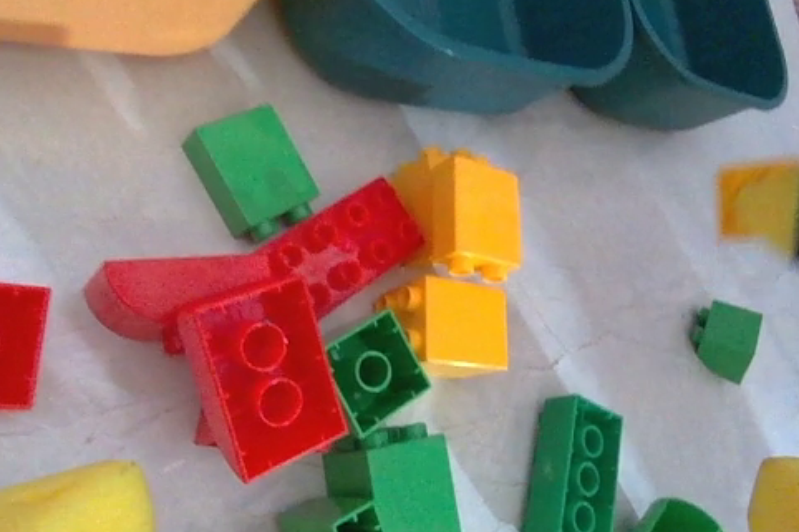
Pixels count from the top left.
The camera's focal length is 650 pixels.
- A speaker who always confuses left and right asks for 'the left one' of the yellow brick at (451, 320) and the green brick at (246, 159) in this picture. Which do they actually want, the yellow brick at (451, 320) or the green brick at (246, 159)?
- The yellow brick
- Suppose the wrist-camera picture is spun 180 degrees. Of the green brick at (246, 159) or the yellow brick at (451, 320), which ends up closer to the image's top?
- The yellow brick
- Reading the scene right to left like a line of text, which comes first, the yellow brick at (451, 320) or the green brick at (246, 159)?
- The yellow brick
